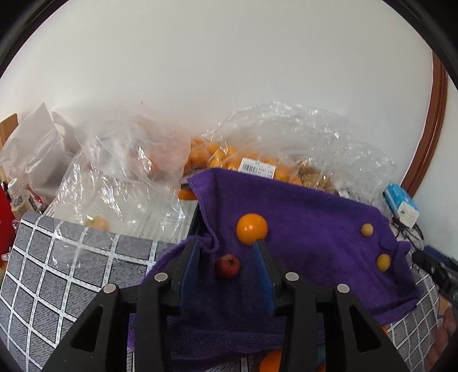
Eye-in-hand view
[INFO] width across the small dark red fruit seen at (226, 265): 0.9 inches
[INFO] camera proximity the small dark red fruit seen at (226, 265) vs the orange round fruit seen at (252, 227): The small dark red fruit
[INFO] the purple towel distance from viewpoint: 8.6 inches
